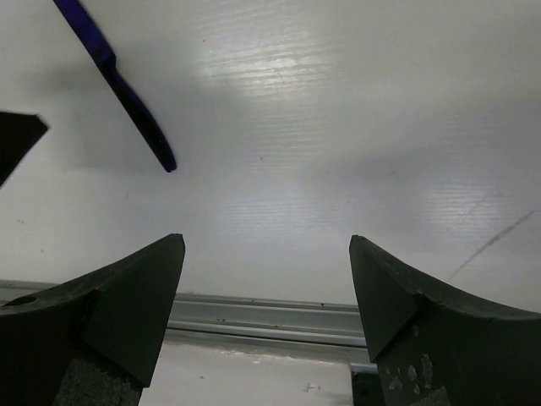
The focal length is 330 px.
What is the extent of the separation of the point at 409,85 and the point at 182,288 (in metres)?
0.279

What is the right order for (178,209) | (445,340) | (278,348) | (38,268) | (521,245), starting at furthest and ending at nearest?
(38,268) → (278,348) → (178,209) → (521,245) → (445,340)

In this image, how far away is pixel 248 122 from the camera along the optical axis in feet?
0.838

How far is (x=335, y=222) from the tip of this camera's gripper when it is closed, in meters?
0.127

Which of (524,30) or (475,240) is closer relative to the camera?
(524,30)

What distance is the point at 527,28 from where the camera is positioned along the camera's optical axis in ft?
0.614

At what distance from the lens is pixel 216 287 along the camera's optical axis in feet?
1.076

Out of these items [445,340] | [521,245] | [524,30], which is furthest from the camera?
[521,245]

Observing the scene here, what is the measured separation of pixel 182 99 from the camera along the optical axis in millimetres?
264

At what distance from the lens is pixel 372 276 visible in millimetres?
114

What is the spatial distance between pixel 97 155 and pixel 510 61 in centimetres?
33.1

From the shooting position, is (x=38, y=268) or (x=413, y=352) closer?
(x=413, y=352)

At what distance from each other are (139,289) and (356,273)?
83 mm

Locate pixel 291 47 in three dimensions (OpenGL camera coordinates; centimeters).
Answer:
(0.9, 10.5, -22.7)

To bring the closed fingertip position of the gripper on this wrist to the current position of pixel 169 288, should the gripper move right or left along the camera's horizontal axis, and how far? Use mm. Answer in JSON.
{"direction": "left", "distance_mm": 37}

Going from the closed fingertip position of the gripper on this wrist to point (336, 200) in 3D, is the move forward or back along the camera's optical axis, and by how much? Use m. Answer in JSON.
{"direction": "forward", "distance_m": 0.109}

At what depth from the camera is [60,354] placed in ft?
0.220

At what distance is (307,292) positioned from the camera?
0.299 metres

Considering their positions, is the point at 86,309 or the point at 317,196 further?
the point at 317,196

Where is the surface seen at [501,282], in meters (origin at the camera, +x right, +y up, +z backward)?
(0.166, -0.061, -0.244)

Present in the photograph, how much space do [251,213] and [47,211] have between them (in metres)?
0.240

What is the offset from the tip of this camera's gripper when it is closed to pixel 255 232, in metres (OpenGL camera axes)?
(-0.014, -0.008, -0.141)

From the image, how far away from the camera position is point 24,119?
0.221 metres

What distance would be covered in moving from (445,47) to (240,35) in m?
0.135

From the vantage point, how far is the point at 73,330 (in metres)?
0.071

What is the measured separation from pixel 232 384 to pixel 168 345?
84mm

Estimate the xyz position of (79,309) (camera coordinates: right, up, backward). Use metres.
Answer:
(-0.044, -0.024, -0.073)
